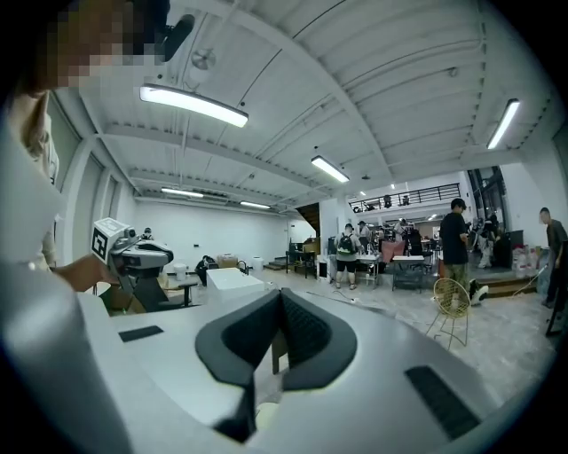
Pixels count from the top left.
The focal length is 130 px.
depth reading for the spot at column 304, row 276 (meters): 4.2
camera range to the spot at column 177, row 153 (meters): 2.0
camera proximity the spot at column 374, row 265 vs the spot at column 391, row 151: spot at column 391, row 151
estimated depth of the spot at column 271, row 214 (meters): 5.7
